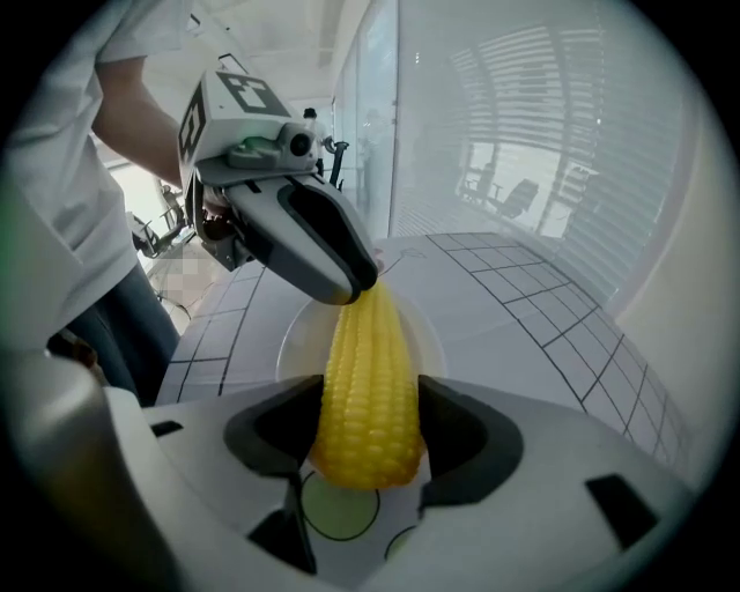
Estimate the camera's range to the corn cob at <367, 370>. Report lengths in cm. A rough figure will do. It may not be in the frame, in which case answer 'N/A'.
8 cm
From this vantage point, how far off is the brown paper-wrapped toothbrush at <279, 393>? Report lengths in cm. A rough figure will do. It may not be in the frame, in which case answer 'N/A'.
N/A
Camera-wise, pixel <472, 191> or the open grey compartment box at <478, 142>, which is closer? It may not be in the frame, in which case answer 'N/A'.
N/A
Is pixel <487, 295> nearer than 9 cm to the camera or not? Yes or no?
no
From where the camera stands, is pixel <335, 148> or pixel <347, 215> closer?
pixel <347, 215>
